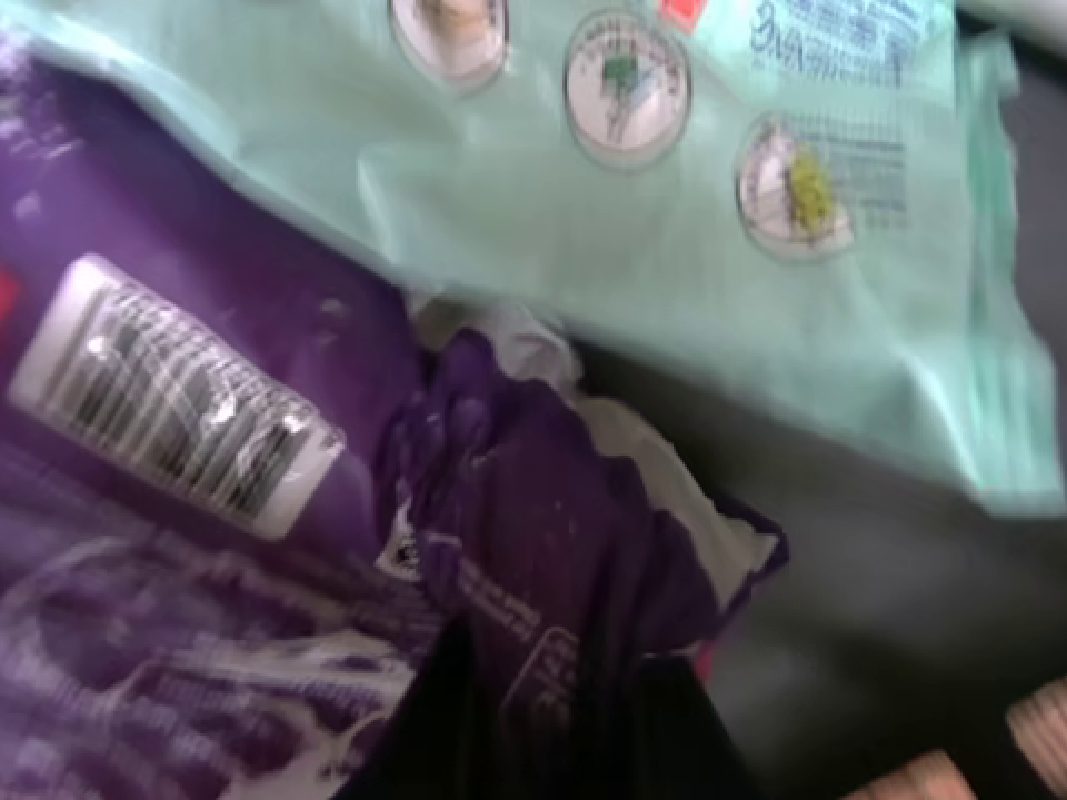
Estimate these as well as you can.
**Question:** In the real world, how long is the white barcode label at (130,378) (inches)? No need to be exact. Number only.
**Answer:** 2

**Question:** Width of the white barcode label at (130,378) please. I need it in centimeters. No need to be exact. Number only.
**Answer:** 3

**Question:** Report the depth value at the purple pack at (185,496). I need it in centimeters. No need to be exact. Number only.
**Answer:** 14

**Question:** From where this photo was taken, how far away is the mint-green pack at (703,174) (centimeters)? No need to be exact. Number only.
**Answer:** 13

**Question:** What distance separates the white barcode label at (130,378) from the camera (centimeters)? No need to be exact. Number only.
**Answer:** 13

